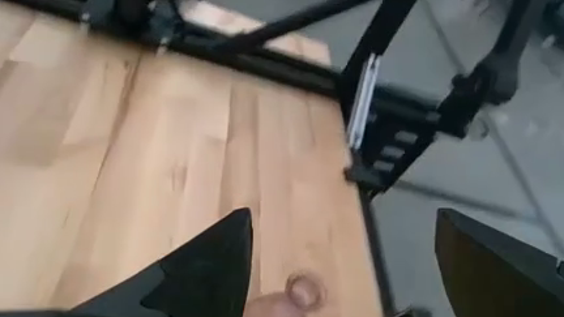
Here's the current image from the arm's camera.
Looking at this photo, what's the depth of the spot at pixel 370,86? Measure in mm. 688mm
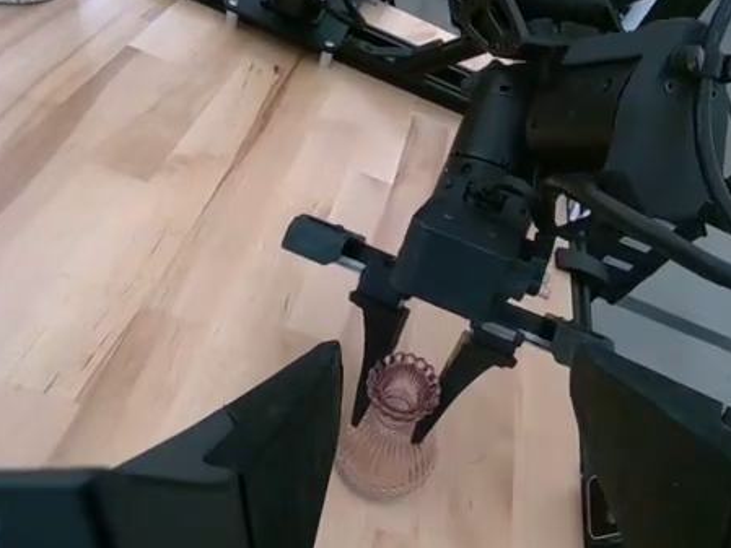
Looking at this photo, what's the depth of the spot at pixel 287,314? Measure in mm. 391mm
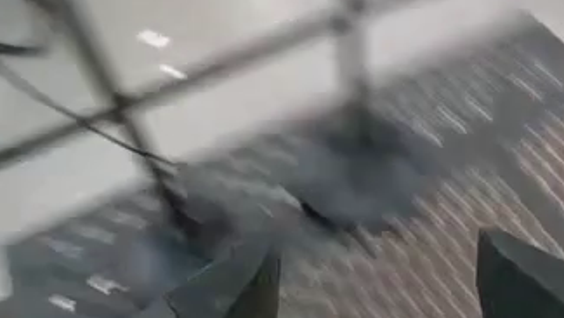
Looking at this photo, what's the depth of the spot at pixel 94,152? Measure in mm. 1589mm
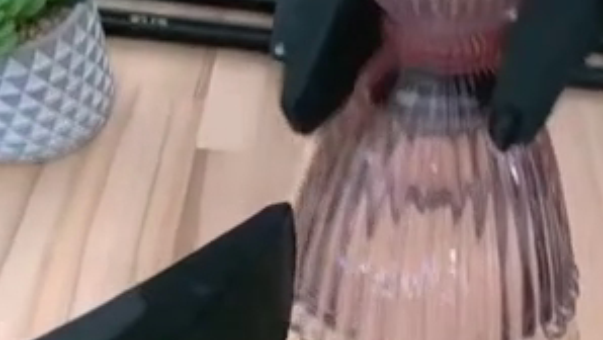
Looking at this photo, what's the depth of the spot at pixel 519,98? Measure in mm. 97mm
